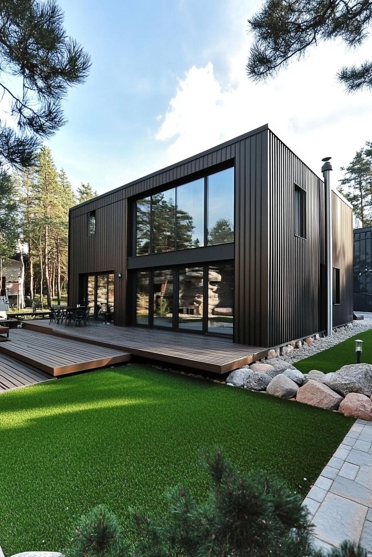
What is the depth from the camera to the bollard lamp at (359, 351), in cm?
458.6
